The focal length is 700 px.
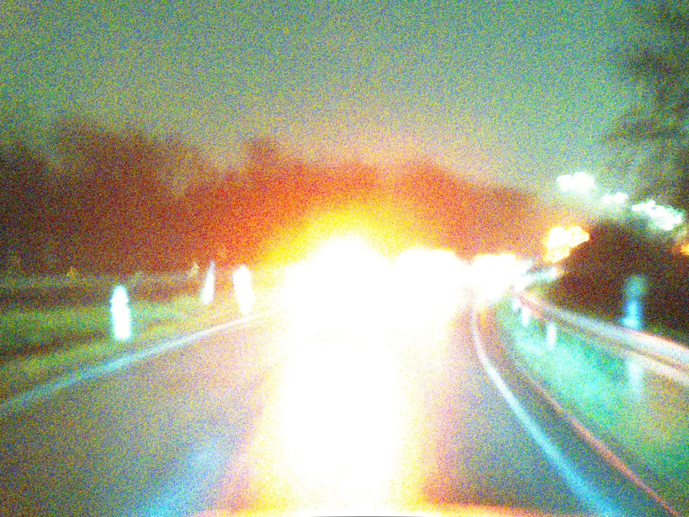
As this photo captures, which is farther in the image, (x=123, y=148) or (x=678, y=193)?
(x=123, y=148)

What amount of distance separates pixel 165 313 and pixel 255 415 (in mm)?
11892

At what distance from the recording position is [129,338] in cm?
1246

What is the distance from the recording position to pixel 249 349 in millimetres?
10963

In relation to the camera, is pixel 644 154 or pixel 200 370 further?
pixel 644 154

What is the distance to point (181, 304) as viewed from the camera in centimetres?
1998

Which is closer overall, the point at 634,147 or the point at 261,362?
the point at 261,362

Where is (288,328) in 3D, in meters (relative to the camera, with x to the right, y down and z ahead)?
(-0.94, 1.12, 11.73)

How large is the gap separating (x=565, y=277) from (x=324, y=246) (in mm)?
13042

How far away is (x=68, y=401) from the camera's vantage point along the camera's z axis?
24.2 feet

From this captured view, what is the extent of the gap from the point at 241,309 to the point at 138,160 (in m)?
47.3

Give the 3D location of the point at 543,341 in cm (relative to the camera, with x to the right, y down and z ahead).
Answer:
(321, 128, 1112)

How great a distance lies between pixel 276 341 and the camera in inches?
476

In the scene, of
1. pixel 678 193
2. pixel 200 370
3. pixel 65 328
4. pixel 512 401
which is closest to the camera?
pixel 512 401

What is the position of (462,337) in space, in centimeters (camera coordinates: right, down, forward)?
(213, 136, 1255)

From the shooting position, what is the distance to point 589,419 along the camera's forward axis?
6.39 meters

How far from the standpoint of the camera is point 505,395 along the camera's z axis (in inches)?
301

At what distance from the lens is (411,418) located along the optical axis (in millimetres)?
6622

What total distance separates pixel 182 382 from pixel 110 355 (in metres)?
2.57

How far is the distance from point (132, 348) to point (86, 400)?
395cm

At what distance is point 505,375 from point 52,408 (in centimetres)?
533

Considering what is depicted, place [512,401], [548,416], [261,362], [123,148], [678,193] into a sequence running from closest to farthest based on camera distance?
[548,416] < [512,401] < [261,362] < [678,193] < [123,148]

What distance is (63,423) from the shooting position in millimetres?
6359
